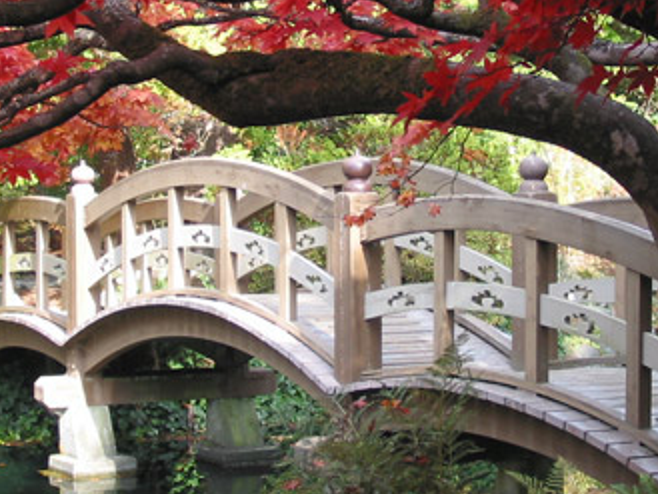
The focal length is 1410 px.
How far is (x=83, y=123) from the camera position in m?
7.80

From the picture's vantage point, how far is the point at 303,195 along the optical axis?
29.6ft

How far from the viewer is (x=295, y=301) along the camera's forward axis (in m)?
9.55

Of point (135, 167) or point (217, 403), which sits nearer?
point (217, 403)

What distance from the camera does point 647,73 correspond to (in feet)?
12.4

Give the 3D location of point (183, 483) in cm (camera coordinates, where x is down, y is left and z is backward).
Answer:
(216, 134, -1313)

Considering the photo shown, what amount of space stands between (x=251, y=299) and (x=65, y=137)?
2600 mm

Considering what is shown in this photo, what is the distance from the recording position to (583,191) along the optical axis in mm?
15088

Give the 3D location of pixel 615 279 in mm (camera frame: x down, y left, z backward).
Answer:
(158, -1424, -7016)

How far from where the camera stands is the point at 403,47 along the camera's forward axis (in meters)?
6.07

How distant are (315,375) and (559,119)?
5116 millimetres

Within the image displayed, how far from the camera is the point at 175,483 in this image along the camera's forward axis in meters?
13.2

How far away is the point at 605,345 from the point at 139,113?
4918 mm

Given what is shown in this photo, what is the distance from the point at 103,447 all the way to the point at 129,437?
3.53ft

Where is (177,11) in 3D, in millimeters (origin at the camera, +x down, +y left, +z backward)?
(-1650, 1062, -9827)

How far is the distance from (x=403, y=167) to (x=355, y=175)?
8.79 ft

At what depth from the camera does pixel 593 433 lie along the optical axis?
6.46 m

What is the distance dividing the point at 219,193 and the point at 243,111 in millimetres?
6491

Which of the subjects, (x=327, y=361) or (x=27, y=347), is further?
(x=27, y=347)

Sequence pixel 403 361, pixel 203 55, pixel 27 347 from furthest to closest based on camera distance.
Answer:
pixel 27 347 > pixel 403 361 > pixel 203 55

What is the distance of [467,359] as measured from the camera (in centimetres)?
769

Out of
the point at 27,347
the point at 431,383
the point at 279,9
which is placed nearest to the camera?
the point at 279,9

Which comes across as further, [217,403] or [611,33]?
[217,403]
